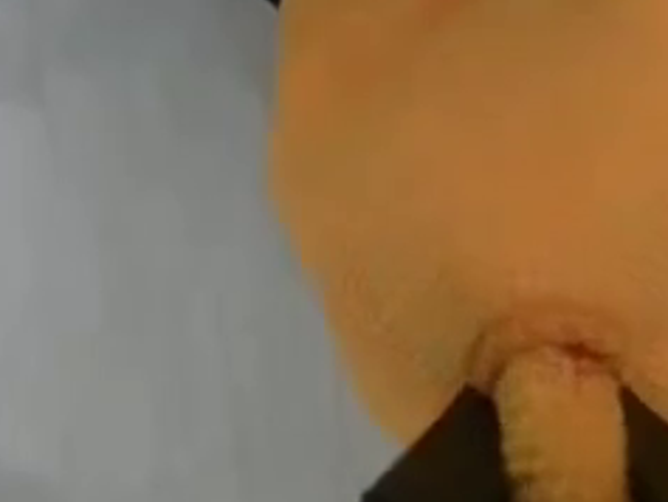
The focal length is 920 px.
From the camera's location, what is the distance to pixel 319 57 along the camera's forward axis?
0.434 ft

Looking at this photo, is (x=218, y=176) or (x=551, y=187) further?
(x=218, y=176)

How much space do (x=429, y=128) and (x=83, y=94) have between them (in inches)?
4.52

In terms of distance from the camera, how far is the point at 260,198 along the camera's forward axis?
0.18m

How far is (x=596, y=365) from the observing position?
97mm

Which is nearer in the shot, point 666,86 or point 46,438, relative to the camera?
point 666,86

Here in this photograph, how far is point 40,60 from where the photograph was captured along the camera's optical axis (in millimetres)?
218

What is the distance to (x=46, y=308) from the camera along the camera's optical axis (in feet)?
0.68

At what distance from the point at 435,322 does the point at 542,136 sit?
0.03 meters

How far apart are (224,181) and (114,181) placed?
0.03 m

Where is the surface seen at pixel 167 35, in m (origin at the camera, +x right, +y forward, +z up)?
(-0.034, 0.202, 0.046)

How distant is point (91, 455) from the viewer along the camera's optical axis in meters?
0.20

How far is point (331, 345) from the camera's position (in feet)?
0.57

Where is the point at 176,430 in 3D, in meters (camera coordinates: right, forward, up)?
(-0.030, 0.187, -0.035)

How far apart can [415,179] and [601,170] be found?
2.4 centimetres

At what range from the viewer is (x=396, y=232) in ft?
0.38

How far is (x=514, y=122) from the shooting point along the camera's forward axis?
0.12 m

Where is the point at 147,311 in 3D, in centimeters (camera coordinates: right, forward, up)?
(-3.7, 19.4, -1.2)

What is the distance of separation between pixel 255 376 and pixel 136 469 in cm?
3.3
